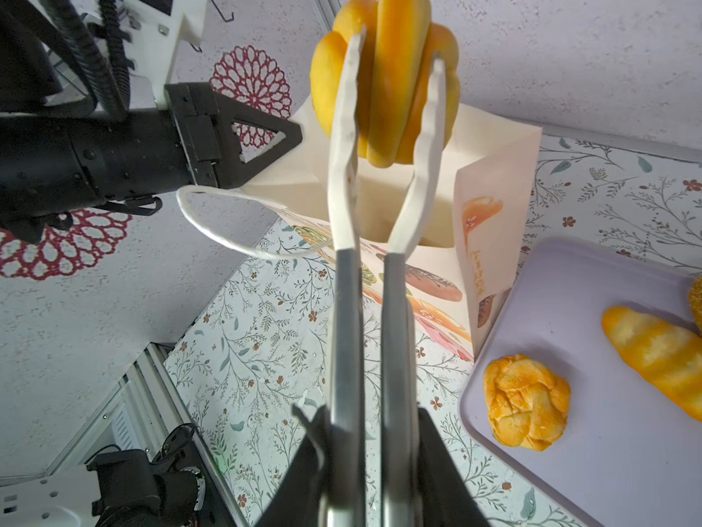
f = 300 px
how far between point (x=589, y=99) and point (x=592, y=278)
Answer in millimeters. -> 280 millimetres
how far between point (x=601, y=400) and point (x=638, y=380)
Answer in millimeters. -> 42 millimetres
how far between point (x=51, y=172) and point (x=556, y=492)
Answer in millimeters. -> 479 millimetres
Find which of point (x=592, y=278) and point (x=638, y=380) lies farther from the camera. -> point (x=592, y=278)
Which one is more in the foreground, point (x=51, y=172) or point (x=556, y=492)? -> point (x=51, y=172)
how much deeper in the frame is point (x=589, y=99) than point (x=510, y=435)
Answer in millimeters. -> 137 millimetres
